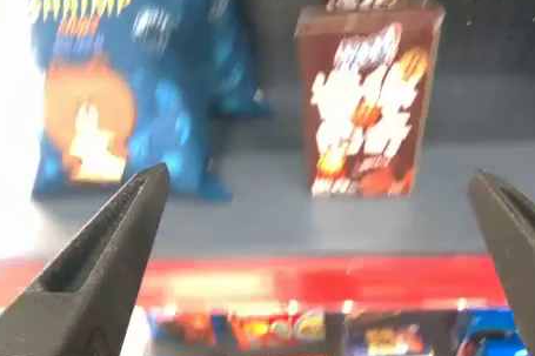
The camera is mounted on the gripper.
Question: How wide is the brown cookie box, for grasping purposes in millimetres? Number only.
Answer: 91

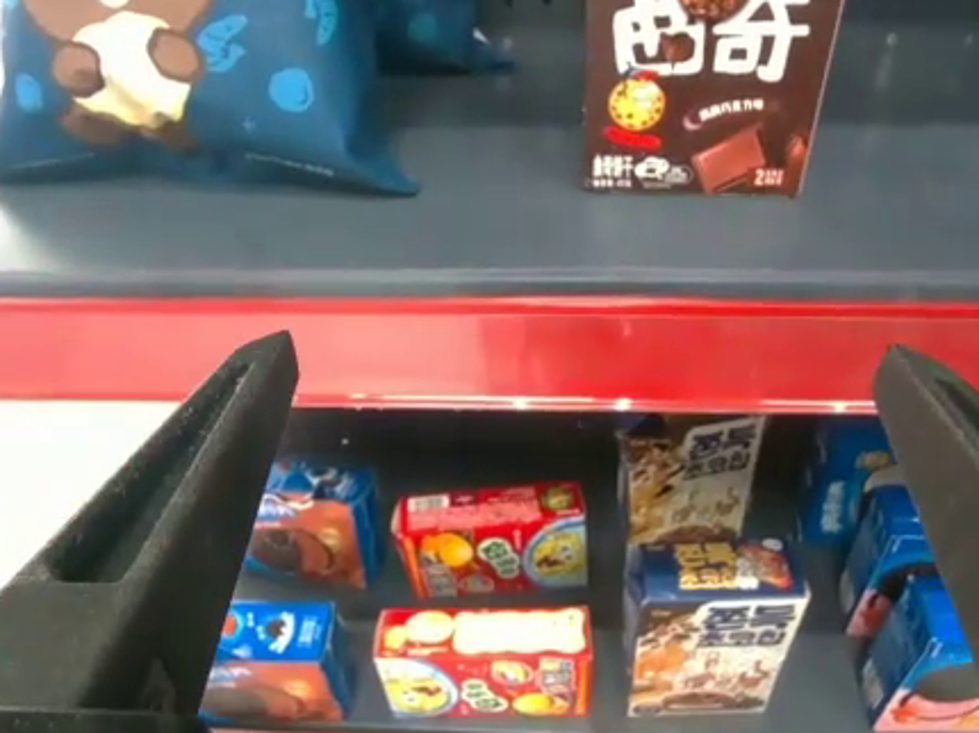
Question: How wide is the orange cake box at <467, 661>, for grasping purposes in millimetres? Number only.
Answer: 82

